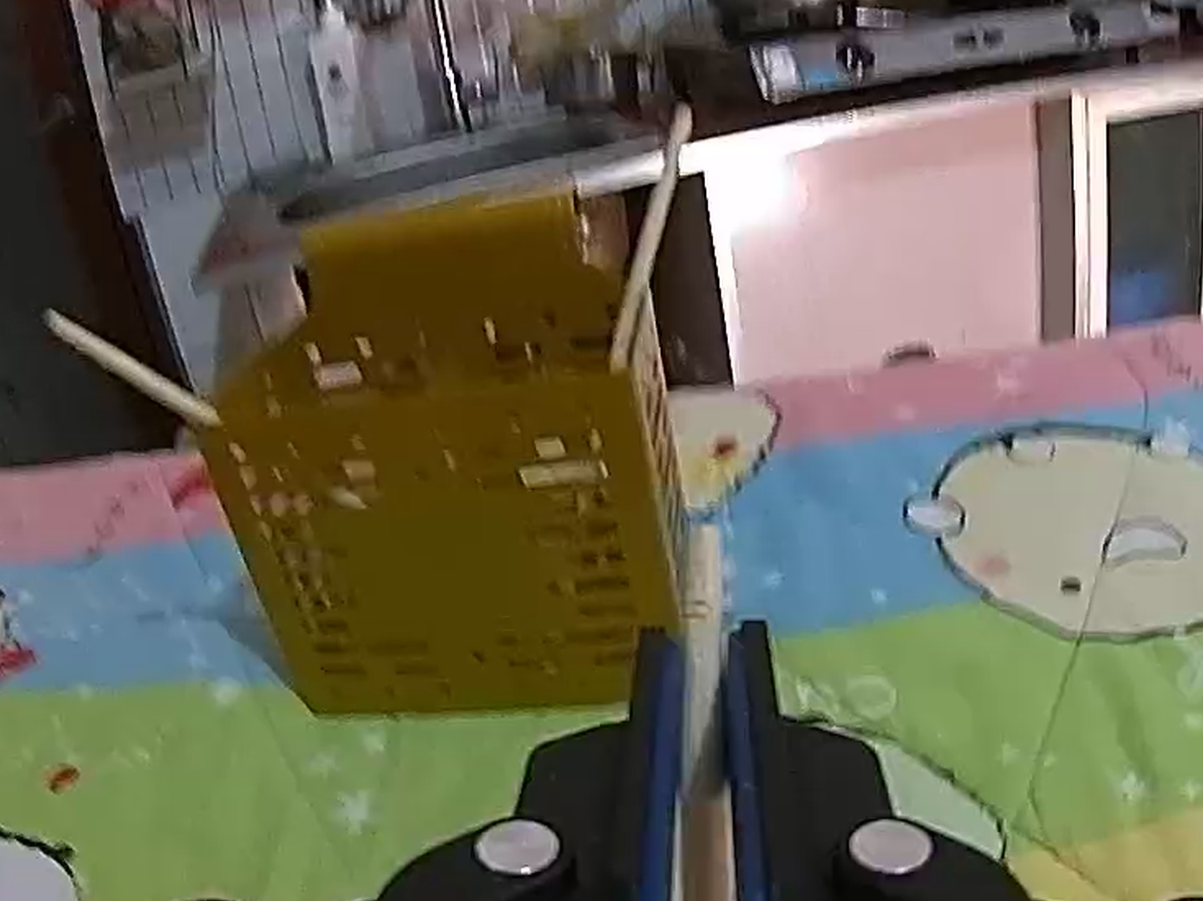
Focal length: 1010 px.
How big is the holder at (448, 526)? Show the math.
Actual size ≈ 18.6 cm
Opposite edges: (401, 208), (470, 713)
Apparent size = sqrt((470 - 401)^2 + (713 - 208)^2) = 510 px
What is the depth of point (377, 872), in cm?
28.1
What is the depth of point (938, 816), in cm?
27.5
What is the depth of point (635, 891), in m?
0.078
